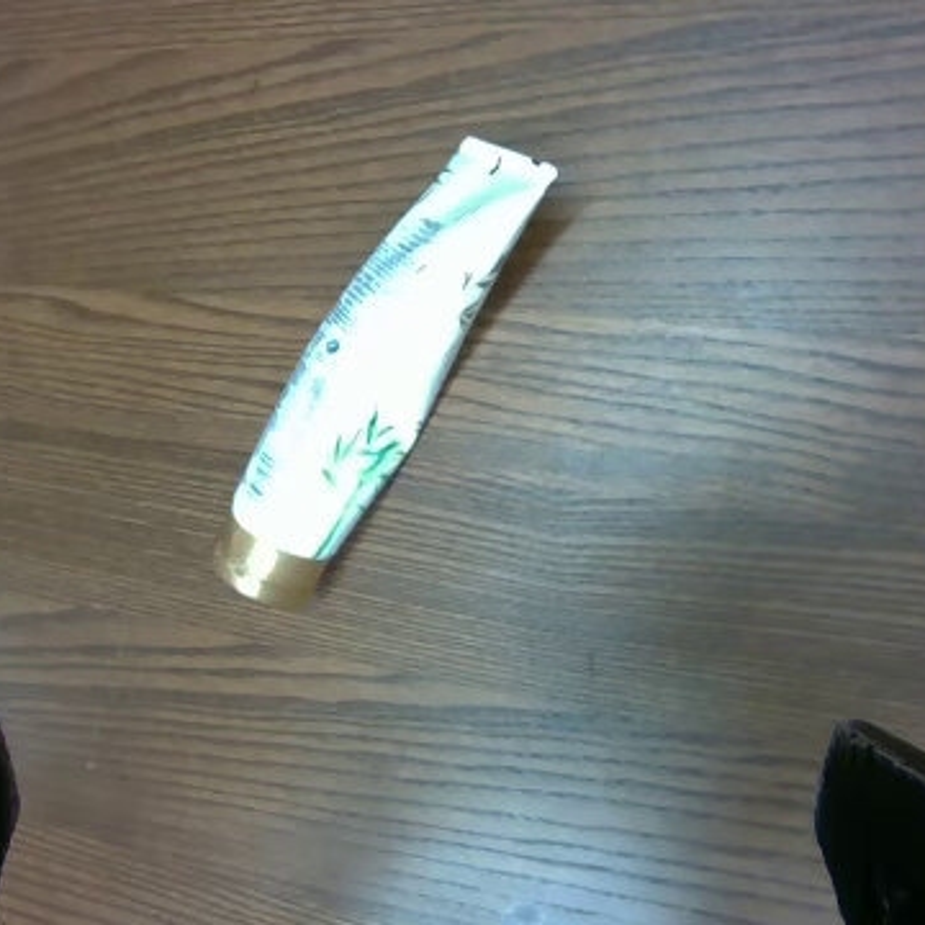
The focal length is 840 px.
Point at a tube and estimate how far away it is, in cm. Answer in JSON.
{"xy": [358, 396], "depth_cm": 33.6}
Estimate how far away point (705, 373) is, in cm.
33.2
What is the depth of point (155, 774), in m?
0.420
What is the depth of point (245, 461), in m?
0.399
